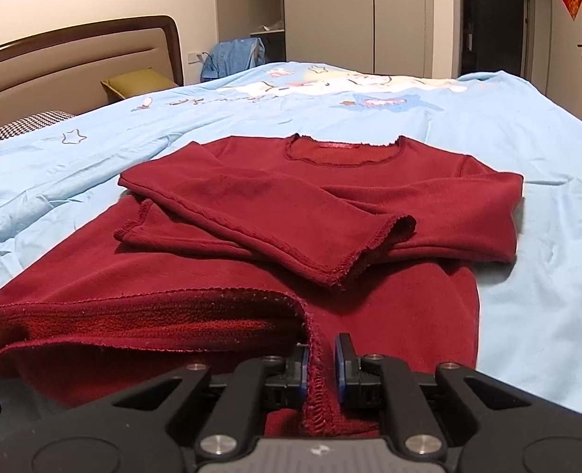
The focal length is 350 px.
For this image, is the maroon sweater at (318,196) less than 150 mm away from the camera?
no
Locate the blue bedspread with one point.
(576,215)
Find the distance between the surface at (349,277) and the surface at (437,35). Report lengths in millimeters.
~2834 mm
